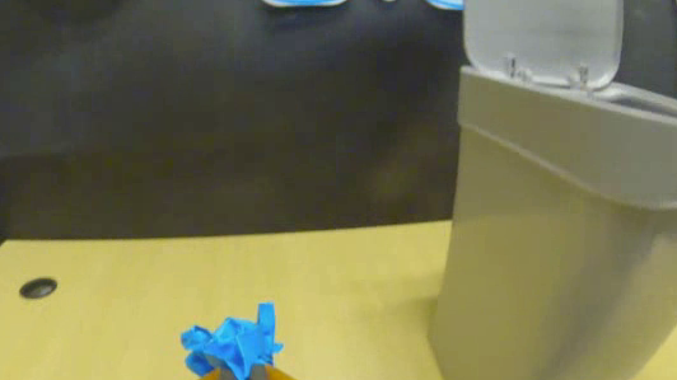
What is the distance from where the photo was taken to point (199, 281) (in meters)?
0.480

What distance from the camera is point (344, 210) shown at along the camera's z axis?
652 mm

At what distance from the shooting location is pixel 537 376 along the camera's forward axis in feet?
0.755

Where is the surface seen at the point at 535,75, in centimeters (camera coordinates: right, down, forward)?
(20.0, -12.3, 35.5)

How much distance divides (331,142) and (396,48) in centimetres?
18.6

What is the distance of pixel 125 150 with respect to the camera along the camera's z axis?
528 mm

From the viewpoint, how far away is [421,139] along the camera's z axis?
0.627m

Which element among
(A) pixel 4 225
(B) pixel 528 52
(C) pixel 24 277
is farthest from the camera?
(A) pixel 4 225

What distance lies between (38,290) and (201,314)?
23.3 cm

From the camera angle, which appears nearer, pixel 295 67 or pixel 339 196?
pixel 295 67

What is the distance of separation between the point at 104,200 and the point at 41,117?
0.180m

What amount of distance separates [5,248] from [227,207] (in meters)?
0.385

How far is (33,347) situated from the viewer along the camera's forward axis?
31.7 cm

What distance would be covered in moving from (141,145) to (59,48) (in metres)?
0.208

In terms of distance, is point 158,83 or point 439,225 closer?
point 158,83

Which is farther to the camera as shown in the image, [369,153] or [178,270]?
[369,153]

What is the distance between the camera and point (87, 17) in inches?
17.03

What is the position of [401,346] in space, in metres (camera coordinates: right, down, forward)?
(0.074, 0.183, 0.397)

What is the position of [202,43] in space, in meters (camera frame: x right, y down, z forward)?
(-0.173, -0.226, 0.493)

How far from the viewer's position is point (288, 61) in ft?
1.742

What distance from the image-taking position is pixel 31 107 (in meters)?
0.461

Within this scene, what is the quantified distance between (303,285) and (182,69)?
363 mm

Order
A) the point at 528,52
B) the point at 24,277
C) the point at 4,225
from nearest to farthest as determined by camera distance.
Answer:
the point at 528,52
the point at 24,277
the point at 4,225
